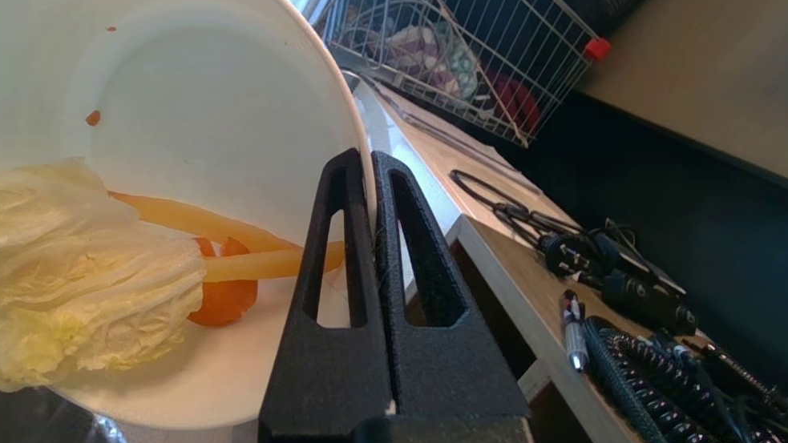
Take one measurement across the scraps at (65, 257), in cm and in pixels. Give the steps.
True span ≈ 6.0 cm
Opposite edges: (50, 164), (84, 370)
Apparent span = √((84 - 50)² + (370 - 164)²) = 209 px
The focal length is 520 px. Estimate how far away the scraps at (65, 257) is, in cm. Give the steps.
Depth = focal length × true span / apparent span = 520 × 6.0 / 209 = 14.9 cm
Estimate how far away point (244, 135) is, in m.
0.16
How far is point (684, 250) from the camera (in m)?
0.75
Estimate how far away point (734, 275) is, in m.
0.67
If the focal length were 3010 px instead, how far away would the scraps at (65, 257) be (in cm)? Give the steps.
Depth = focal length × true span / apparent span = 3010 × 6.0 / 209 = 86.4 cm
